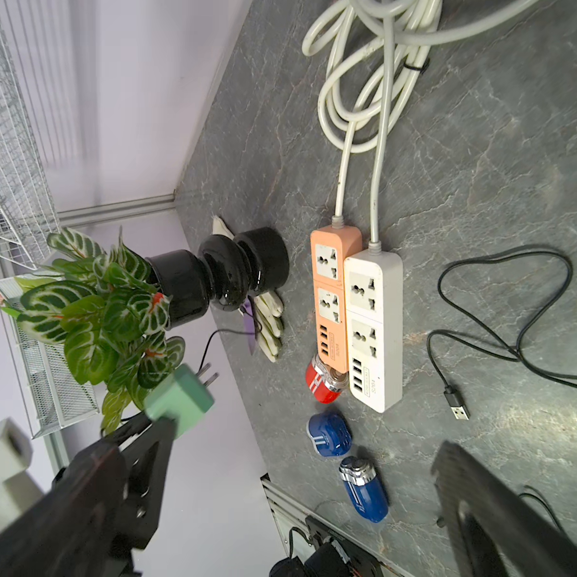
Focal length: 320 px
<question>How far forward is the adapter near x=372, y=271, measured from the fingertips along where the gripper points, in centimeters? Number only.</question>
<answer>21.4</answer>
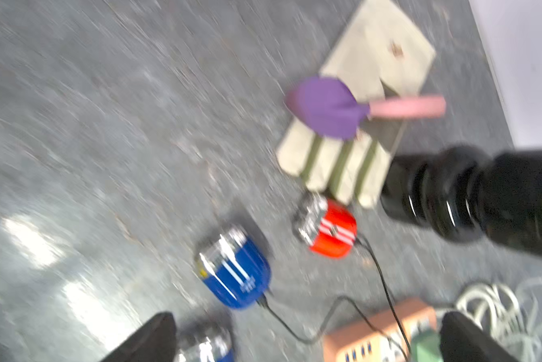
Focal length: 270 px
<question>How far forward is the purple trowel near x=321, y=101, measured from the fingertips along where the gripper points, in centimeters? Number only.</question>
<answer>23.9</answer>
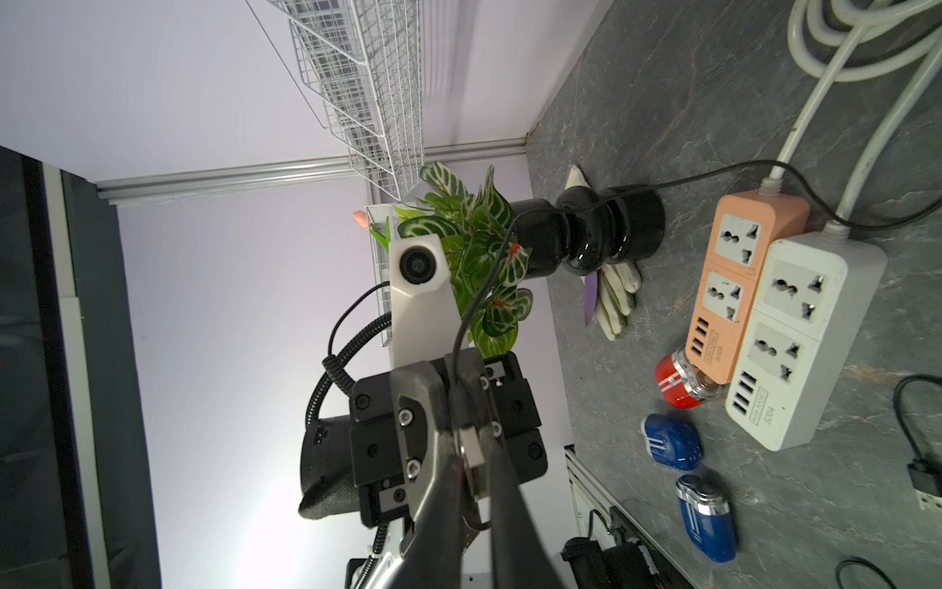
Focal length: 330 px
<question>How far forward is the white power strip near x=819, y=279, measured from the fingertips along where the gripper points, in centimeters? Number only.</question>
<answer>13.9</answer>
